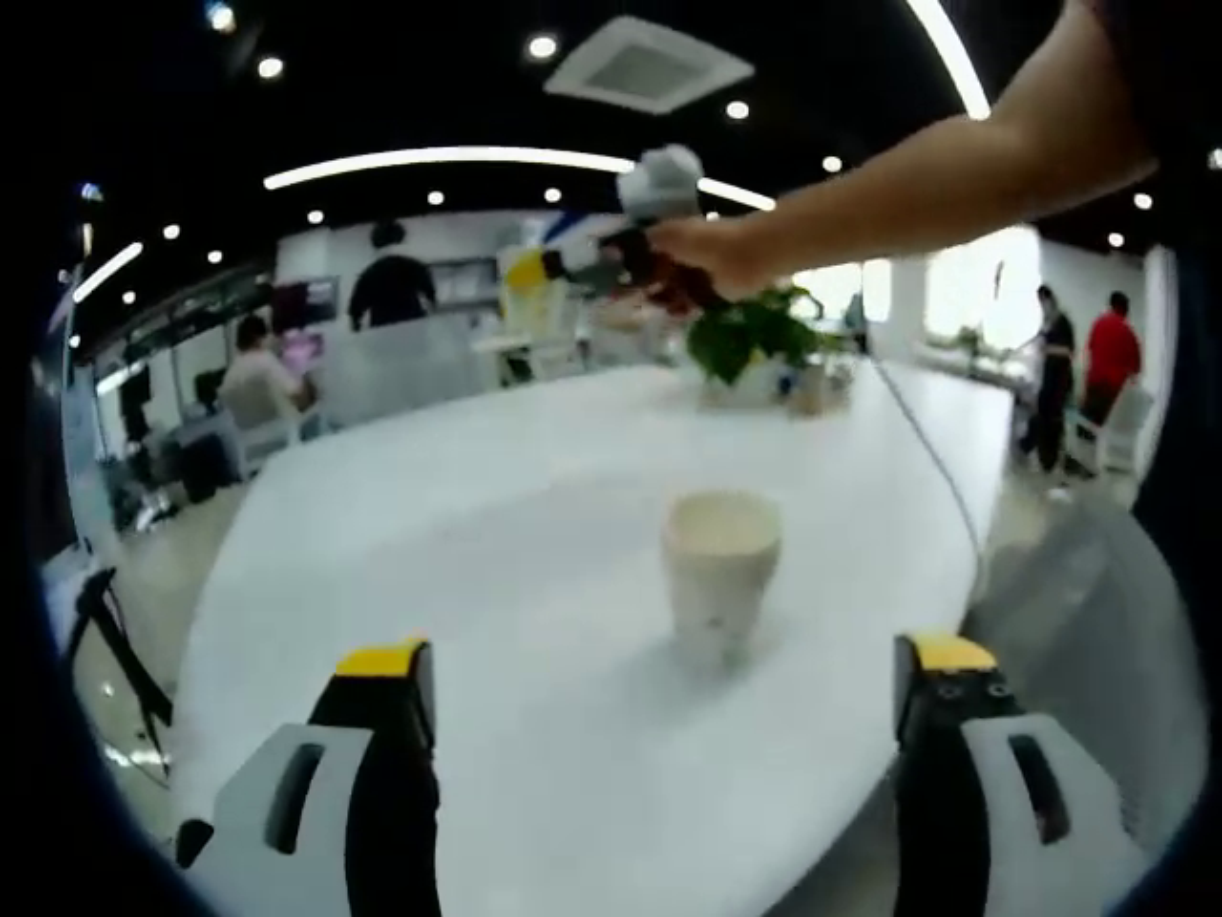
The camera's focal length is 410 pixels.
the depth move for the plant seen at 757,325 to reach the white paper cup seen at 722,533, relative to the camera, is closer
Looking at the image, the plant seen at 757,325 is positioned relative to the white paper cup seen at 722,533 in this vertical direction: up.
